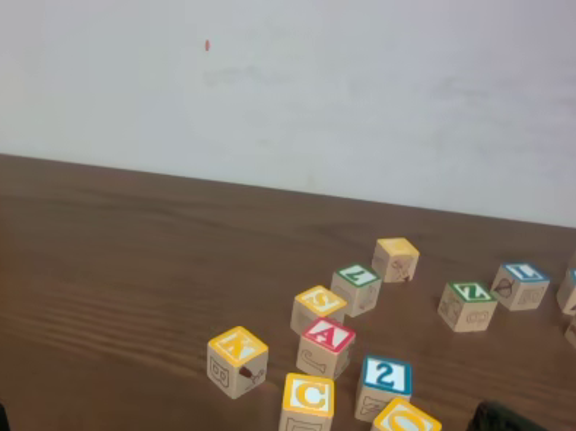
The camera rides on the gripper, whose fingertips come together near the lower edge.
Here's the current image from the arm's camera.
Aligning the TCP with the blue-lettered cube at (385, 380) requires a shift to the right.
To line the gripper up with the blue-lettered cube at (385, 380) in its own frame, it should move 9.3 cm to the right and 12.2 cm down.
